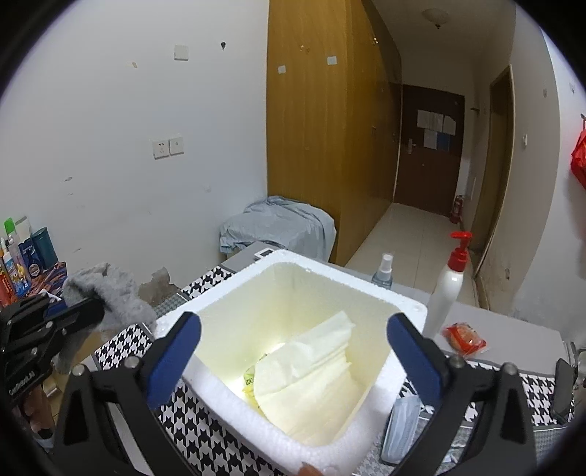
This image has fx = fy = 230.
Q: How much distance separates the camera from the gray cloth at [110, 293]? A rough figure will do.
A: Looking through the camera, the gray cloth at [110, 293] is about 0.11 meters away.
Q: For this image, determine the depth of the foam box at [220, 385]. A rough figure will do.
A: The photo places the foam box at [220, 385] at a depth of 0.12 meters.
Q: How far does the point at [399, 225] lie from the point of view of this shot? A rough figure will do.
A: The distance from the camera to the point at [399, 225] is 2.66 meters.
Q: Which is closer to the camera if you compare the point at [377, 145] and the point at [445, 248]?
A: Out of the point at [377, 145] and the point at [445, 248], closest to the camera is the point at [377, 145].
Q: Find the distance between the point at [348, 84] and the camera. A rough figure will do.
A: The range from the camera to the point at [348, 84] is 1.03 meters.
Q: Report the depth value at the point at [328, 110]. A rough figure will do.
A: The distance from the camera to the point at [328, 110] comes out to 1.15 meters.
